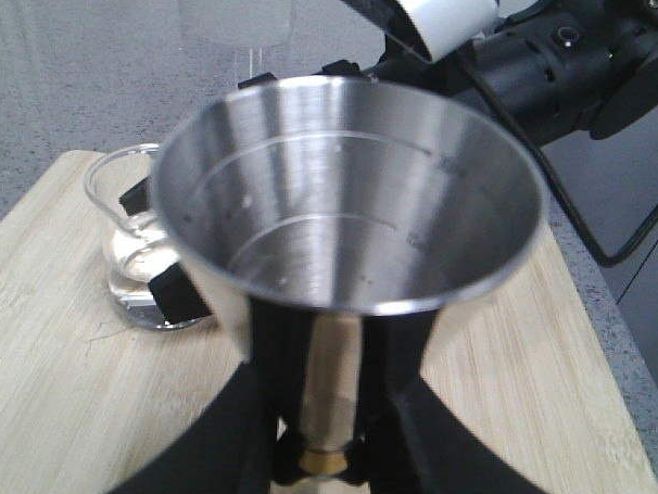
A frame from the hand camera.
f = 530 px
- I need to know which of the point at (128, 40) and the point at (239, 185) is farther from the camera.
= point at (128, 40)
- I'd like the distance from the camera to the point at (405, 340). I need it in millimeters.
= 65
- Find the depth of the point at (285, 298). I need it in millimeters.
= 60
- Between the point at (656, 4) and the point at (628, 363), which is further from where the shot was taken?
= point at (628, 363)
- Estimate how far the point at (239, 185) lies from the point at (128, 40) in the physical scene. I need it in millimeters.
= 454
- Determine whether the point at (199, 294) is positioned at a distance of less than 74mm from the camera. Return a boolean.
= False
